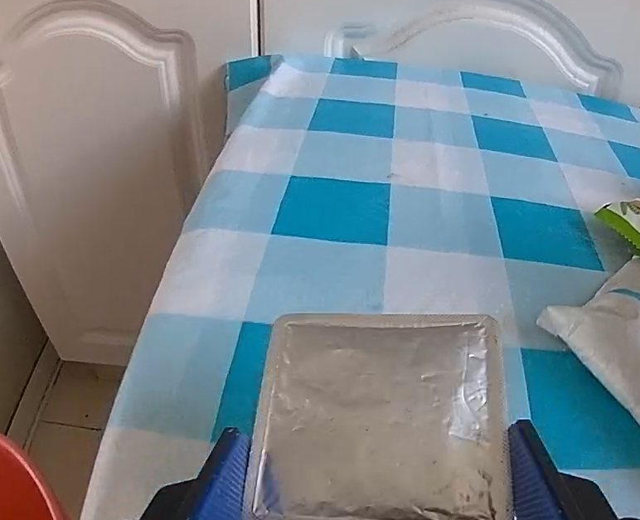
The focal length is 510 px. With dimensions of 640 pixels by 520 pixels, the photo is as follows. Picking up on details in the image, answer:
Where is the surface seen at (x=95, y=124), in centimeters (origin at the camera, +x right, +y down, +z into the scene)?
(-24.8, -15.1, 50.8)

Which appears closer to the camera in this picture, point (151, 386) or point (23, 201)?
point (151, 386)

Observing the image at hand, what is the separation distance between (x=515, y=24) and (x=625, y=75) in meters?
0.130

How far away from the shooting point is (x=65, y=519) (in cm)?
21.8

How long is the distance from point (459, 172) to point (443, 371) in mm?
201

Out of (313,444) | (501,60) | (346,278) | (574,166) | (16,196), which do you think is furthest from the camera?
(16,196)

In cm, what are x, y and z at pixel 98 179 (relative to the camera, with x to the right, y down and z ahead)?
(-26.2, -9.8, 55.5)

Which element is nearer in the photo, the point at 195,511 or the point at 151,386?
the point at 195,511

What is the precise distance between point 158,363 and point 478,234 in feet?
0.549

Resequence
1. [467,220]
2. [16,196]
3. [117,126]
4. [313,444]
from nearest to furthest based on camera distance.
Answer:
[313,444], [467,220], [117,126], [16,196]

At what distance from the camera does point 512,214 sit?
10.55 inches

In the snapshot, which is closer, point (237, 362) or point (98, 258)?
point (237, 362)

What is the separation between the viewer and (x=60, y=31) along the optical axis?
43.6 cm

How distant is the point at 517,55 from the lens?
1.397 ft

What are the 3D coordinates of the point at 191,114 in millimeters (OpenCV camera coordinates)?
(-133, -150, 497)

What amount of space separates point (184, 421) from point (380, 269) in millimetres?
111

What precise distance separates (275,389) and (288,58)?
0.368 meters

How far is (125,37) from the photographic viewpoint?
1.451 ft

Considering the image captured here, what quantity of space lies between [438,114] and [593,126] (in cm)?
14.1

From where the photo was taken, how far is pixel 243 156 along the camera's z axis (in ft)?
1.008

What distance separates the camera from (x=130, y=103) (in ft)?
1.607

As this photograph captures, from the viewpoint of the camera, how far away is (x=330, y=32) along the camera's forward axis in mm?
434

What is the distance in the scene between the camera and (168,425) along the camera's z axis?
0.556 feet
